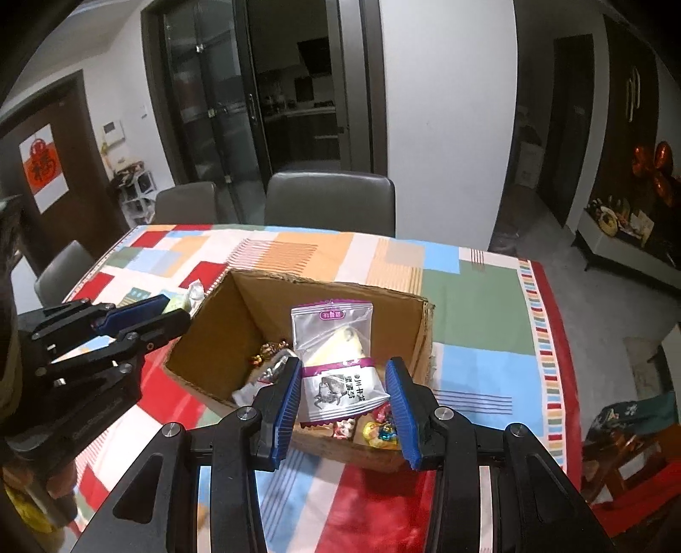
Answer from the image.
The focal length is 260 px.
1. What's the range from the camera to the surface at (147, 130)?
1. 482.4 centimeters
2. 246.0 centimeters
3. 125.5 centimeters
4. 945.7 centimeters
3
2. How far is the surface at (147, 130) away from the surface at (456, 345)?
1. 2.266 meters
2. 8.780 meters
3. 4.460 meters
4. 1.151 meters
1
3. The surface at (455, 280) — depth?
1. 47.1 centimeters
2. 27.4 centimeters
1
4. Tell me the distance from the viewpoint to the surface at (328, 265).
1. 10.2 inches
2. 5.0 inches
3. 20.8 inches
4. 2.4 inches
3
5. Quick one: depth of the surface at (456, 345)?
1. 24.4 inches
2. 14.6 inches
2
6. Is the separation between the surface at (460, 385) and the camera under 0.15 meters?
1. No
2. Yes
1
